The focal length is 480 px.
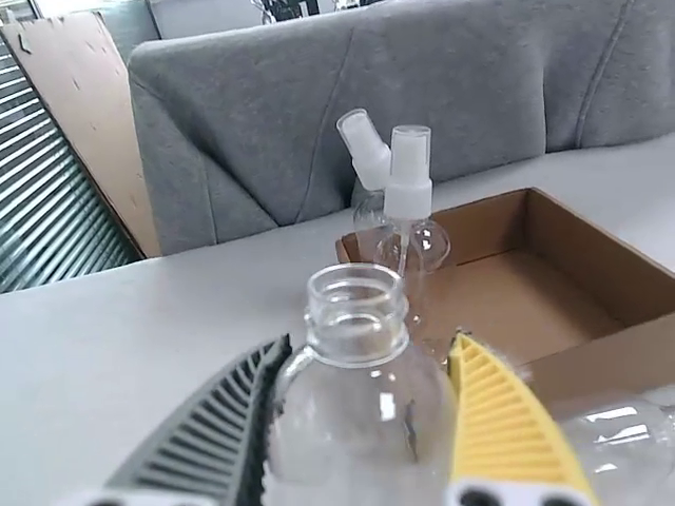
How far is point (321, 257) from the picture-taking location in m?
0.420

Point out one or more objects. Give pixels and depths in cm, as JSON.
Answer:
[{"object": "uncapped bottle", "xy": [358, 423], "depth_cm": 9.5}]

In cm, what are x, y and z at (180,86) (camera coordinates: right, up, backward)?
(-12.0, 12.8, -36.4)

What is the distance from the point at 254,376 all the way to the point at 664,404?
23.4 cm

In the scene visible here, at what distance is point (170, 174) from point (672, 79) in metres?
0.447

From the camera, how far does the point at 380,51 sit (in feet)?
1.112

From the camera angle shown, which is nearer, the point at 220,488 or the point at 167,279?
the point at 220,488

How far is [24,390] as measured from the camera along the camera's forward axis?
1.150ft

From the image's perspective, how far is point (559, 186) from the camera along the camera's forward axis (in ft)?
1.429

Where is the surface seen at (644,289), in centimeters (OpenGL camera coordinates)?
(16.8, -1.9, -26.3)

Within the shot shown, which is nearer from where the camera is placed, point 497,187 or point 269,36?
point 269,36

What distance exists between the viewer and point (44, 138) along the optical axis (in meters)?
0.906

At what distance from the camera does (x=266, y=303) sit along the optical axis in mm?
382

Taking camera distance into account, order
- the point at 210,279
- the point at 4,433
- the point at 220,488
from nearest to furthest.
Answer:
the point at 220,488, the point at 4,433, the point at 210,279

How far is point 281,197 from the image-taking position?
44.6cm

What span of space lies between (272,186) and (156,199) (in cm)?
10.8

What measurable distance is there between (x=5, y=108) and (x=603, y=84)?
0.914 meters

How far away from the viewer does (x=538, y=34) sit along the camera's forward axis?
1.133 feet
